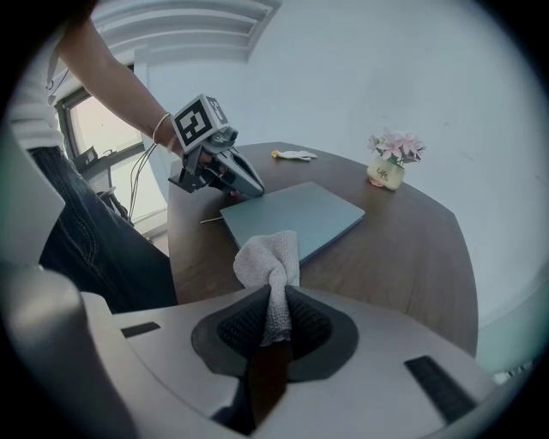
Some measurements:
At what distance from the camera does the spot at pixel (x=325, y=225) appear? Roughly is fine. Approx. 19 centimetres
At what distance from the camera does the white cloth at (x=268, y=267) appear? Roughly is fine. Approx. 13 centimetres
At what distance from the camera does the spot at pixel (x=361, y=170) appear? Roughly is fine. Approx. 48 centimetres
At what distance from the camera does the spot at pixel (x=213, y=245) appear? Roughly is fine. Approx. 17 centimetres
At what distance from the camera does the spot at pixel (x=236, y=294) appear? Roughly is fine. Approx. 9 centimetres
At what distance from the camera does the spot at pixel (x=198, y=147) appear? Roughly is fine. Approx. 16 centimetres
